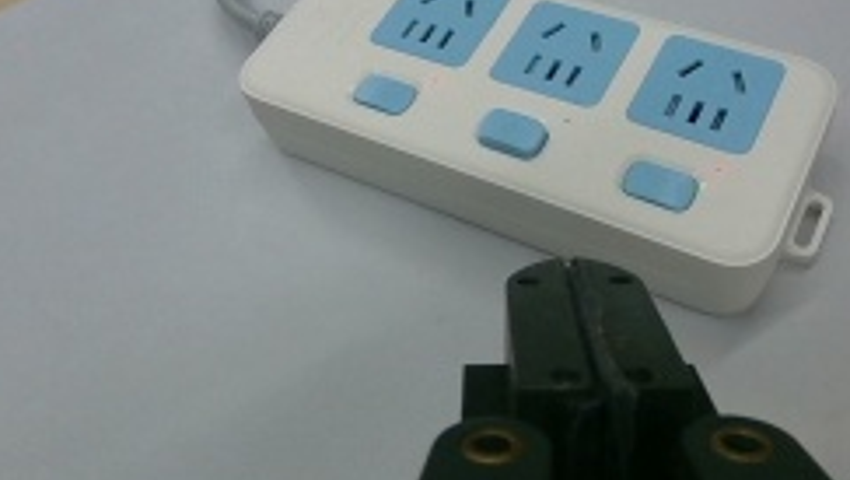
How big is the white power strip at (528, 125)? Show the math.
Physical span ≈ 17.5 cm
Edge pixels: (254, 55), (830, 204)
Span in pixels = √((830 − 254)² + (204 − 55)²) = 595 px
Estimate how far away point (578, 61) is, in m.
0.214
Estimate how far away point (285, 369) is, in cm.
21.1
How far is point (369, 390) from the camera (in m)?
0.205
